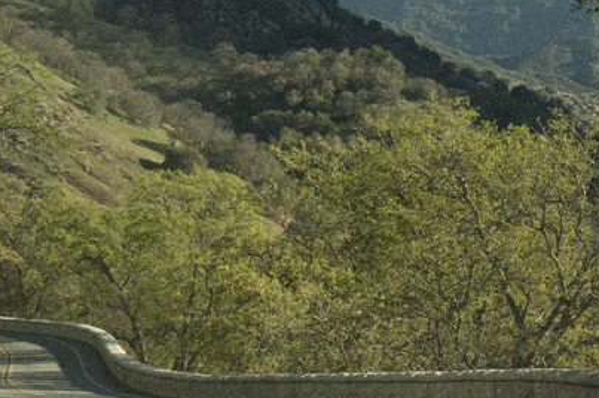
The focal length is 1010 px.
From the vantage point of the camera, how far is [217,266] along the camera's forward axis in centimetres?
4696

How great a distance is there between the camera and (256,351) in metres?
41.8

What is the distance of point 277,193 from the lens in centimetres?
6057

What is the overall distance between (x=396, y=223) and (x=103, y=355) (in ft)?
53.7

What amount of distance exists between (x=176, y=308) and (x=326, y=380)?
2601 centimetres

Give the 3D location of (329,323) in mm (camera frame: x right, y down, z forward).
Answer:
(1013, 4272, 35124)

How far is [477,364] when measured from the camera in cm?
3247

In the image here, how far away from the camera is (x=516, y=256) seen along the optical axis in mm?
30556

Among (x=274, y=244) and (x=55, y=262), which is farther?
(x=55, y=262)

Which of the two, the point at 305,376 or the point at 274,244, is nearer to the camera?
the point at 305,376

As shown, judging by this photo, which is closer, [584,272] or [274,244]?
[584,272]

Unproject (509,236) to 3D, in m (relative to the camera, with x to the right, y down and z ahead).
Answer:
(6.24, 1.11, 30.32)

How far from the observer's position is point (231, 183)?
5650 cm

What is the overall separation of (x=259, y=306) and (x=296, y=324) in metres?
7.06

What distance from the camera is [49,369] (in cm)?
4154

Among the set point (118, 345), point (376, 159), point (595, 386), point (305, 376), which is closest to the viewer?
point (595, 386)

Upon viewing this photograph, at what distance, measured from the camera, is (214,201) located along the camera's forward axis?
55685 mm

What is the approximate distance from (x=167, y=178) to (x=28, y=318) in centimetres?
1277

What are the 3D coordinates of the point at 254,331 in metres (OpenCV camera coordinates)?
(-1.82, 5.37, 41.14)

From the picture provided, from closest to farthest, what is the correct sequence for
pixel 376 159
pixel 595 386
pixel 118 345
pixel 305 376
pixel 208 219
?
1. pixel 595 386
2. pixel 305 376
3. pixel 376 159
4. pixel 118 345
5. pixel 208 219

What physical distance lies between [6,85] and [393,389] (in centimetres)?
2678

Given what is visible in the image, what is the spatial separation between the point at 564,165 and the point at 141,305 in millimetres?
31436

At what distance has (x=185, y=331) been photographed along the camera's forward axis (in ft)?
169
